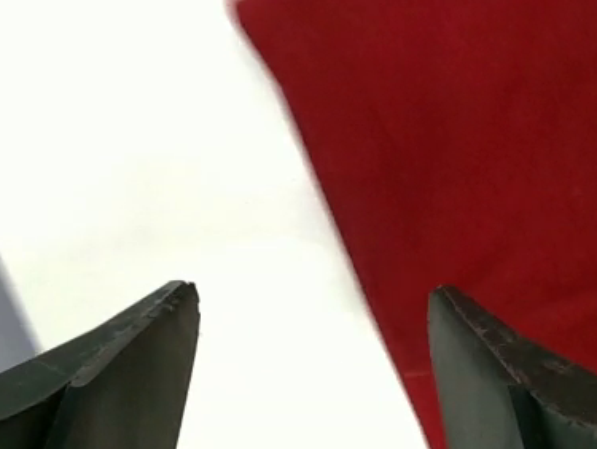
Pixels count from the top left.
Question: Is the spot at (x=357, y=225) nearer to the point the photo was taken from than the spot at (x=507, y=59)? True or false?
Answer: false

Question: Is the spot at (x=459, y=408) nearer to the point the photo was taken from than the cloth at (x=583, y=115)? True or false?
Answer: true

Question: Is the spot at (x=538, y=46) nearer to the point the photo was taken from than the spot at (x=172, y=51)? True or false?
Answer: true

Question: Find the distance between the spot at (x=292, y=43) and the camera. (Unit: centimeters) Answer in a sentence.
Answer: The z-distance from the camera to the spot at (x=292, y=43) is 20.1 centimetres.

